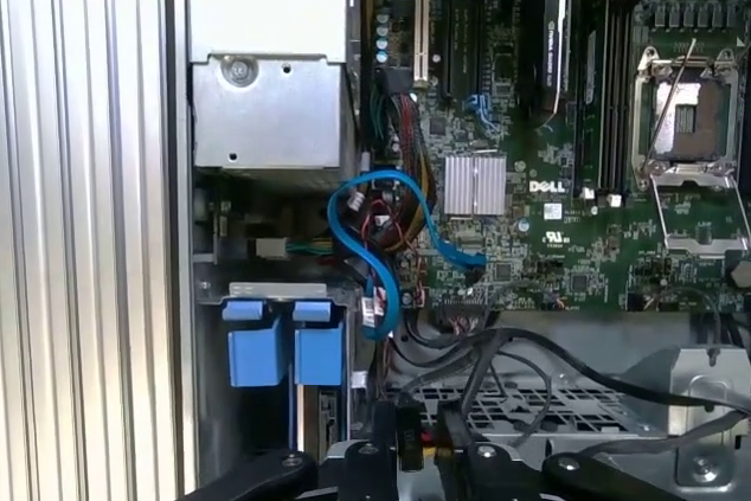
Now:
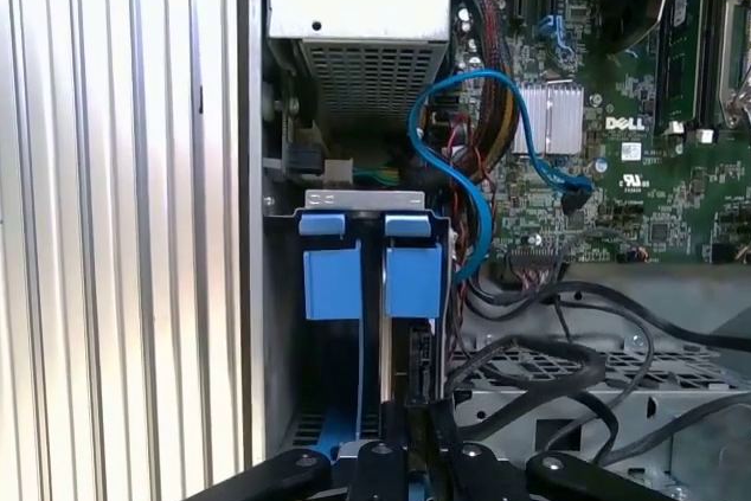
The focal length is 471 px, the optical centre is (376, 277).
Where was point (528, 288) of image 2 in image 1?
[459, 334]
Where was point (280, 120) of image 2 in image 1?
[212, 220]
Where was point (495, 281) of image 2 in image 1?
[434, 325]
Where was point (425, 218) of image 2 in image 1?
[327, 304]
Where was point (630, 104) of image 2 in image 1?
[551, 169]
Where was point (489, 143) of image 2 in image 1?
[409, 220]
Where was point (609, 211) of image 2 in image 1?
[533, 264]
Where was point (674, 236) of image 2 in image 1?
[593, 286]
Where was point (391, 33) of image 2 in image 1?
[293, 161]
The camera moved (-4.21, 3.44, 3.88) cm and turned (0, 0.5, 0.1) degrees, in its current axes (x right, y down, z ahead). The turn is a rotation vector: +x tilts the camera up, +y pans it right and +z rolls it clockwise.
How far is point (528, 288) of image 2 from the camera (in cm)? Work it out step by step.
Match in image 1: (459, 334)
Lens distortion: small
With the camera's turn undone = (459, 334) rotated by (0, -0.5, -0.1) degrees = (455, 334)
Shift in x = 455 − 528 = -73 px
Pixels from centre = 455 − 376 = 79 px
Depth = (focal length × move right − pixels from centre × move ahead) ÷ shift = (471 × (-4.21) − 79 × 3.88) ÷ (-73) = (-1982.91 − 306.52) ÷ (-73) = -2289.43 ÷ (-73) = 31.4 cm
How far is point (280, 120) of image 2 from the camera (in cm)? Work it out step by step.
Match in image 1: (212, 220)
Lens distortion: small
With the camera's turn undone = (212, 220) rotated by (0, -0.5, -0.1) degrees = (207, 220)
Shift in y = 220 − 120 = 100 px
Pixels from centre = 220 − 277 = -57 px
Depth = (focal length × move down − pixels from centre × move ahead) ÷ shift = (471 × 3.44 − (-57) × 3.88) ÷ 100 = (1620.24 − (-221.16)) ÷ 100 = 1841.4 ÷ 100 = 18.4 cm
